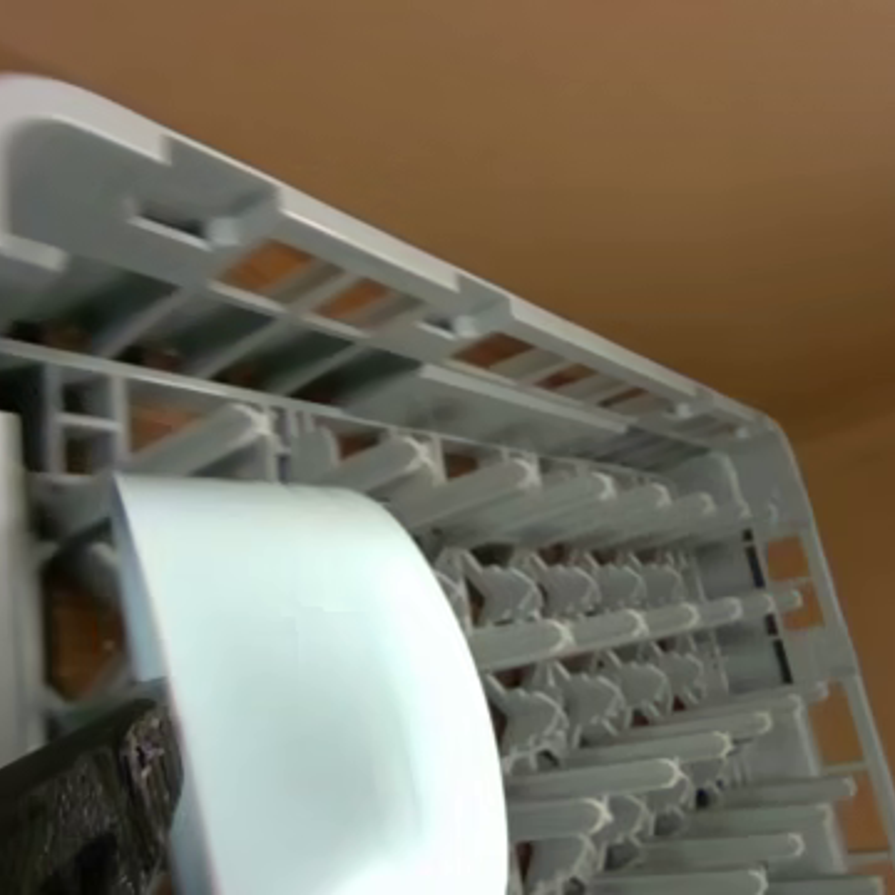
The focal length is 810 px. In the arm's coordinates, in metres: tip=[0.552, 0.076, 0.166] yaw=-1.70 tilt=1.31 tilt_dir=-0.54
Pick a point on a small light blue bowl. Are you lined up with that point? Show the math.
Small light blue bowl: pixel (309, 684)
Spot straight below the gripper: (333, 788)
Error right in the picture ≈ -0.006 m
Error up in the picture ≈ 0.014 m
Picture right, in the arm's axes = (cos(yaw), sin(yaw)) = (cos(-1.70), sin(-1.70)) = (-0.129, -0.992)
Picture up, in the arm's axes = (-sin(yaw), cos(yaw)) = (0.992, -0.129)
Move = error right * picture right + error up * picture up = -0.006 * (-0.129, -0.992) + 0.014 * (0.992, -0.129) = (0.015, 0.004) m
Goal = tip + move = (0.552, 0.076) + (0.015, 0.004) = (0.567, 0.080) m
Length of the move = sqrt(0.015^2 + 0.004^2) = 0.016 m
Lined up (within 0.02 m)? 0.016 < 0.02, so yes
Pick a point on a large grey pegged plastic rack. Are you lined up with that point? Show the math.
Large grey pegged plastic rack: pixel (620, 500)
Spot straight below the gripper: (333, 788)
Error right in the picture ≈ 0.223 m
Error up in the picture ≈ 0.203 m
Picture right, in the arm's axes = (cos(yaw), sin(yaw)) = (cos(-1.70), sin(-1.70)) = (-0.129, -0.992)
Picture up, in the arm's axes = (-sin(yaw), cos(yaw)) = (0.992, -0.129)
Move = error right * picture right + error up * picture up = 0.223 * (-0.129, -0.992) + 0.203 * (0.992, -0.129) = (0.173, -0.247) m
Goal = tip + move = (0.552, 0.076) + (0.173, -0.247) = (0.725, -0.171) m
Length of the move = sqrt(0.173^2 + (-0.247)^2) = 0.302 m
Lined up (within 0.02 m)? 0.302 >= 0.02, so no
